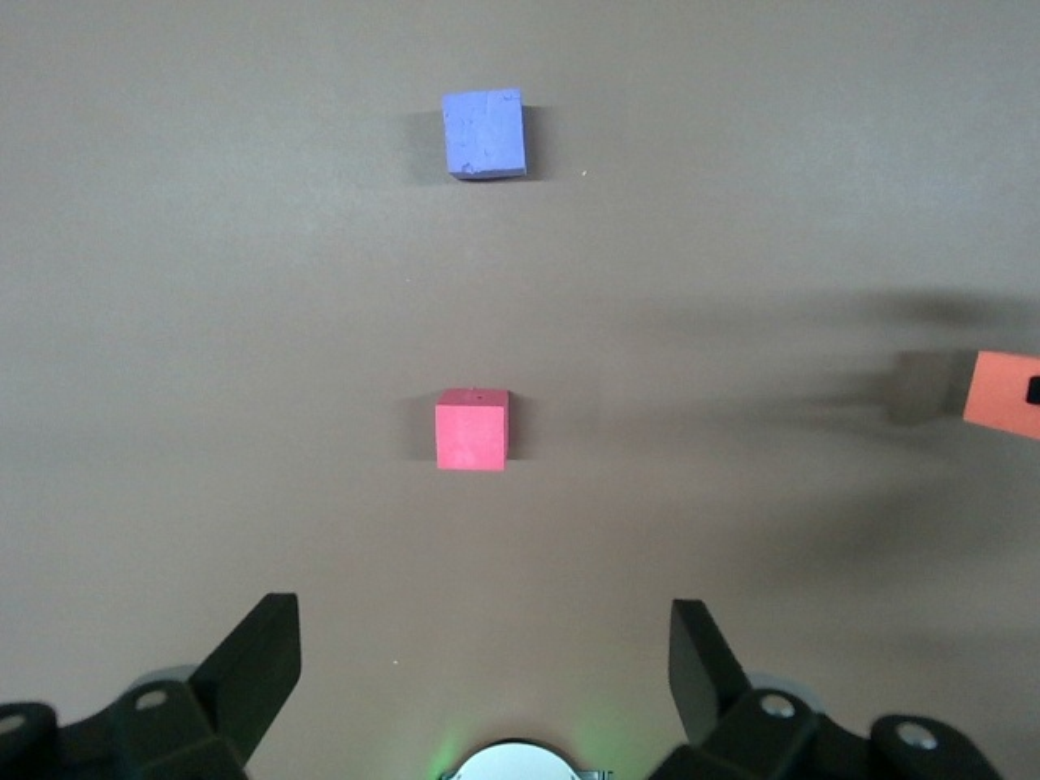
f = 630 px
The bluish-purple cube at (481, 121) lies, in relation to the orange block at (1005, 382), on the left side of it in the image.
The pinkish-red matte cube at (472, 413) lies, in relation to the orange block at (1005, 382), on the left side of it in the image.
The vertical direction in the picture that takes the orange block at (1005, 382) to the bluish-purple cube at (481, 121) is up.
